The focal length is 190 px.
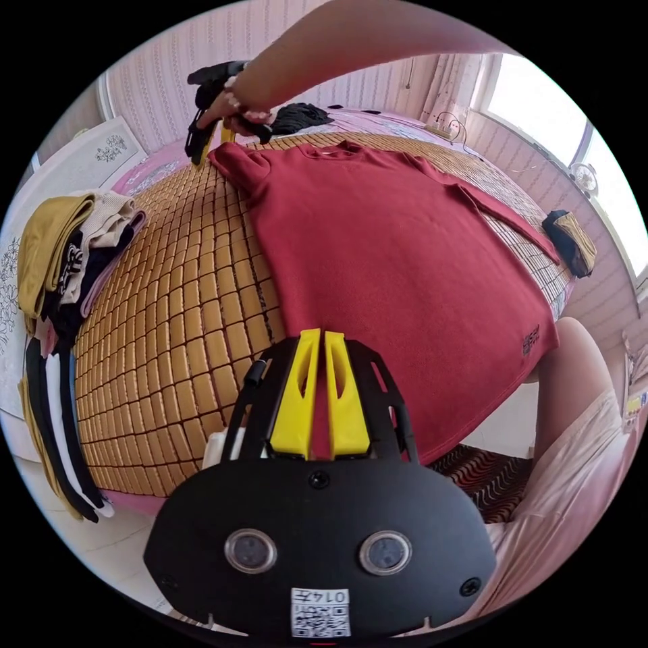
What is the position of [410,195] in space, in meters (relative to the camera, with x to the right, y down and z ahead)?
(0.153, -0.247, 0.276)

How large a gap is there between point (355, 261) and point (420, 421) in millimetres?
179

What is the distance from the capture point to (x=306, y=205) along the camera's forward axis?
242 millimetres

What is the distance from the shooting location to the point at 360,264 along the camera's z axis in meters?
0.205

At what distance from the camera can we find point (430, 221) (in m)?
0.250

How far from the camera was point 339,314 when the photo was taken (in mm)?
181

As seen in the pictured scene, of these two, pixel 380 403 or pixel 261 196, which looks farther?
pixel 261 196

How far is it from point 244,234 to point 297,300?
14.2cm

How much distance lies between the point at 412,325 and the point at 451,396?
0.084 m

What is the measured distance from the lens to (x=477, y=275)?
8.29 inches

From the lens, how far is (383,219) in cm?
24.0

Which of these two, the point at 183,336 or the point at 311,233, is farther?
the point at 311,233

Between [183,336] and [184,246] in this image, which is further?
[184,246]

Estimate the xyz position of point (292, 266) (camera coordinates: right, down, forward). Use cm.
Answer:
(-3.8, -6.9, 19.7)

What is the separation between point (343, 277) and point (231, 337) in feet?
0.434

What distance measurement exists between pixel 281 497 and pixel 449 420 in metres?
0.181

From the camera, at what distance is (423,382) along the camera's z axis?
16.3 cm

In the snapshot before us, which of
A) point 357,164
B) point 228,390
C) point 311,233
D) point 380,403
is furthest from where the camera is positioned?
point 357,164

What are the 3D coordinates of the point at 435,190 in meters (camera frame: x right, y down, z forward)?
(0.229, -0.298, 0.298)

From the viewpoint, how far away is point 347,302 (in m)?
0.186

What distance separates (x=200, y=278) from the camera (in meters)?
0.199

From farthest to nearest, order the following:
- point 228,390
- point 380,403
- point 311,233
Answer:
point 311,233 > point 228,390 > point 380,403

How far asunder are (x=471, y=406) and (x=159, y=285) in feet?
1.353
